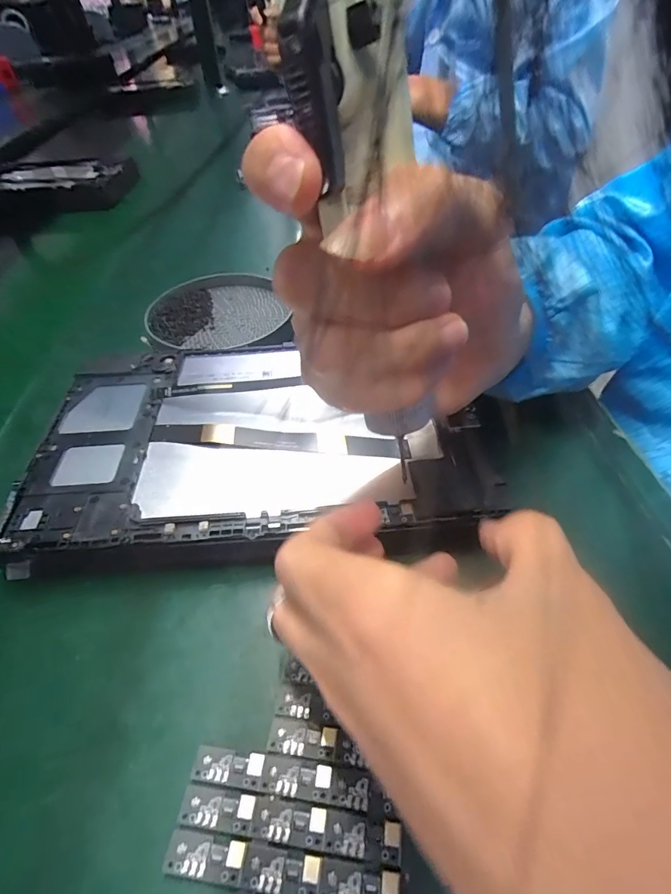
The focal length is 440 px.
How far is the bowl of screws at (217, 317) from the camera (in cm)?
35.8
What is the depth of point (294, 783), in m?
0.15
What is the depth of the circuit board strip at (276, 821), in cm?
14.8
